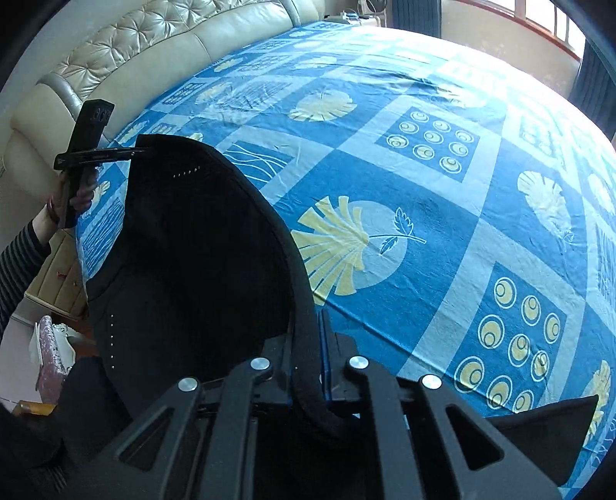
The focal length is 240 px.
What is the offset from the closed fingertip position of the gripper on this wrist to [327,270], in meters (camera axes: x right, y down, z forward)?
(0.018, -0.023, 0.131)

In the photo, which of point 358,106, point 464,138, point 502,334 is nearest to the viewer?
point 502,334

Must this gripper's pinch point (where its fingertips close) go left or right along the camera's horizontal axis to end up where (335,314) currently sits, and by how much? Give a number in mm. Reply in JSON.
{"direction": "right", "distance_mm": 26}

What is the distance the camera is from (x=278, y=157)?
361mm

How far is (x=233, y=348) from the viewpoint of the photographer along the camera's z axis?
0.21 meters

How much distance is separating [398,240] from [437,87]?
1.543 feet

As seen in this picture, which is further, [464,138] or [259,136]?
[259,136]

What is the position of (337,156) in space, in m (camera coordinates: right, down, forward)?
(0.042, -0.155, 0.335)

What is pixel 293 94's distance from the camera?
464mm

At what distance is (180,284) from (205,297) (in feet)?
0.18

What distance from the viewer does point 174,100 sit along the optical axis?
672mm

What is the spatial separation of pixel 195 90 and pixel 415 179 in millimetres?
887

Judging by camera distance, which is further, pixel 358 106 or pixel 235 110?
pixel 235 110

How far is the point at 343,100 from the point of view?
0.41m

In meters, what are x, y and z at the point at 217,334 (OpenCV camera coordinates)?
(-0.096, 0.080, 0.224)

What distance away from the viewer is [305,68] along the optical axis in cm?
54.3

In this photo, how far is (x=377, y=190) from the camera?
0.967 feet

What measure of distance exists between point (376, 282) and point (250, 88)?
64.9cm

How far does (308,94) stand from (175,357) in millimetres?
567

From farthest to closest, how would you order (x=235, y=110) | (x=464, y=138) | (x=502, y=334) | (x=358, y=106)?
(x=235, y=110) > (x=358, y=106) > (x=464, y=138) > (x=502, y=334)

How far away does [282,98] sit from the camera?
18.29 inches

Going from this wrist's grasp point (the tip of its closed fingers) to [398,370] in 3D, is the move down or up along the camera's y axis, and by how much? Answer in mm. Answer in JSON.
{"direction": "down", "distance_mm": 73}

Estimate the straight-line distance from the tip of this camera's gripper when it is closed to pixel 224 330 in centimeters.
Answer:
12.9

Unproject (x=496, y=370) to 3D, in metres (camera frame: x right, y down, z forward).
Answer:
(0.200, 0.121, 0.171)

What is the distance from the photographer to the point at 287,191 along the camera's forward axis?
322 millimetres

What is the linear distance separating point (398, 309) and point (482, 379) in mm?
129

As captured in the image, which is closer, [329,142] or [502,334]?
[502,334]
